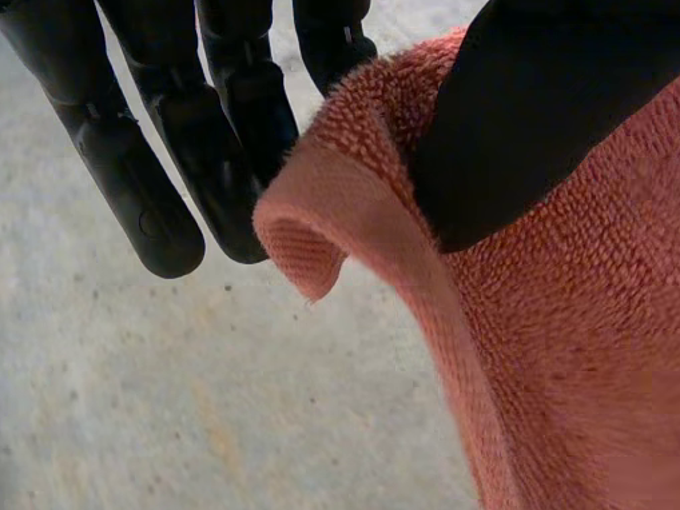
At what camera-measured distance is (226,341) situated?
552 millimetres

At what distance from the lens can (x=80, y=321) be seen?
0.57m

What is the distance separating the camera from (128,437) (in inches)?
19.88

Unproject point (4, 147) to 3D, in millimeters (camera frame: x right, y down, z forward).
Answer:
(-457, -147, 690)

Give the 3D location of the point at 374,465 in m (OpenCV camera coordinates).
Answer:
(0.032, 0.195, 0.481)

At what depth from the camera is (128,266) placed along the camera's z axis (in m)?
0.60

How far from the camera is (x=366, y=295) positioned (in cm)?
57.2

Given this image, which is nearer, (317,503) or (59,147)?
(317,503)

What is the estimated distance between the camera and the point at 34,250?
0.61 m

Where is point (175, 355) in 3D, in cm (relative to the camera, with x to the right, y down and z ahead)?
(-17.5, 10.7, 54.5)

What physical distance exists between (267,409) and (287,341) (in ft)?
0.24

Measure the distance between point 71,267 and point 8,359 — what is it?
0.400 feet

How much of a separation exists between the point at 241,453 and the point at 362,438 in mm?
117

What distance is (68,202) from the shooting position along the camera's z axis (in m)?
0.65

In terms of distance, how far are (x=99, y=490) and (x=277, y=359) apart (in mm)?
210

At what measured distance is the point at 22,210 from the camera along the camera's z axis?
642 millimetres

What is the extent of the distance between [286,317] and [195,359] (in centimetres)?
10.6

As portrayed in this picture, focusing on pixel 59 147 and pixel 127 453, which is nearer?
pixel 127 453

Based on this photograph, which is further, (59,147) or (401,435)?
(59,147)

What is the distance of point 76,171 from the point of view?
2.181ft

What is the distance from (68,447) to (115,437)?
48mm
